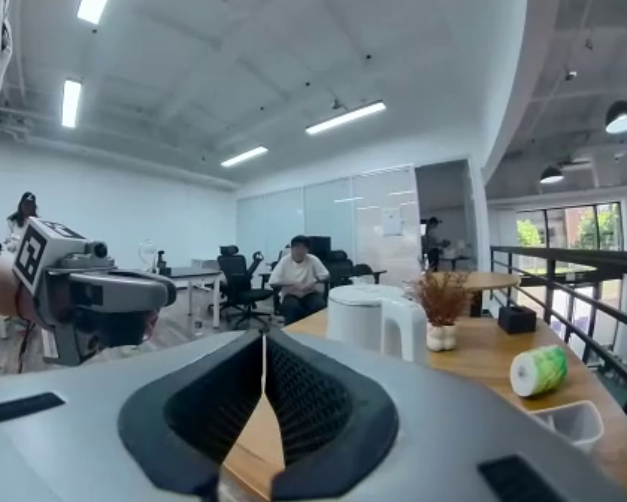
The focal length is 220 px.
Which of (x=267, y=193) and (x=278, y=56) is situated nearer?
(x=278, y=56)

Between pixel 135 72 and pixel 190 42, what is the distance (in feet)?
3.687

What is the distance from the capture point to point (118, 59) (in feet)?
5.526

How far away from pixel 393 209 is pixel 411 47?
8.409 ft

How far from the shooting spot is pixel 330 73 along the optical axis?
2.995 meters

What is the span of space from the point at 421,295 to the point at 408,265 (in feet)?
10.829

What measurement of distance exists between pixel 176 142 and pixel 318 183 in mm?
3368

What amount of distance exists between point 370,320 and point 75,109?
12.036ft

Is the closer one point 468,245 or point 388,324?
point 388,324

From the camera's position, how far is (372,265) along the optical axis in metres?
4.098

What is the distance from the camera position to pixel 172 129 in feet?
12.855

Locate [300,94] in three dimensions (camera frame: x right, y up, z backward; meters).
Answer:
(-0.119, 2.745, -3.439)

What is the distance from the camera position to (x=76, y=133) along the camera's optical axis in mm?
2379

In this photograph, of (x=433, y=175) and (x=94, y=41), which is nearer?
(x=94, y=41)

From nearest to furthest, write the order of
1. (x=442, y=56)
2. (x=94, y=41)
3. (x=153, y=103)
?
(x=94, y=41), (x=442, y=56), (x=153, y=103)

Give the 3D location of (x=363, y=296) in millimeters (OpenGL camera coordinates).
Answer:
(82, -75, -378)

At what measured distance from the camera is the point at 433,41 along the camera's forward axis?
2.263 metres

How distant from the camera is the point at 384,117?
3783 mm

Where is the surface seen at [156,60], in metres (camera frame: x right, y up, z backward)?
(-2.147, 2.722, -2.001)

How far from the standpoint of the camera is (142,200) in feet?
12.508

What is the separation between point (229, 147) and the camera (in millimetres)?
4938

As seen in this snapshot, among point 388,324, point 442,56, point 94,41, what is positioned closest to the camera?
point 388,324

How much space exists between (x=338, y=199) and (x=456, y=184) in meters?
2.132
